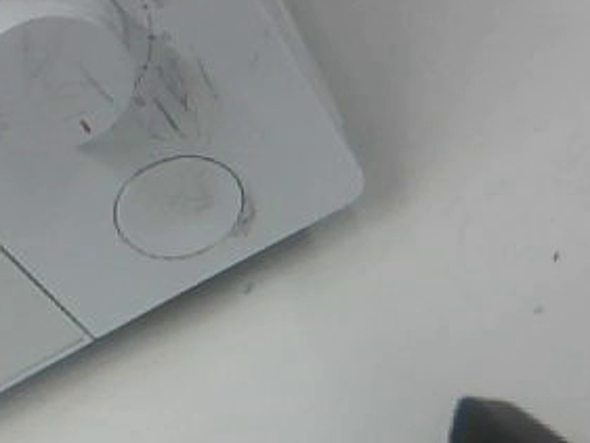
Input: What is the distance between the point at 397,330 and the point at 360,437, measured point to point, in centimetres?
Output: Roughly 3.2 centimetres
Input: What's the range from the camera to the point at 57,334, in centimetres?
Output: Roughly 30.1 centimetres
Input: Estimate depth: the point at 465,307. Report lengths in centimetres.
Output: Roughly 28.1 centimetres
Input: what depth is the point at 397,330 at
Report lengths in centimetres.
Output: Roughly 28.5 centimetres
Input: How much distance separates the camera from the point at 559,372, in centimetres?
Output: Roughly 25.9 centimetres
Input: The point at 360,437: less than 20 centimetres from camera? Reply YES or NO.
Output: NO
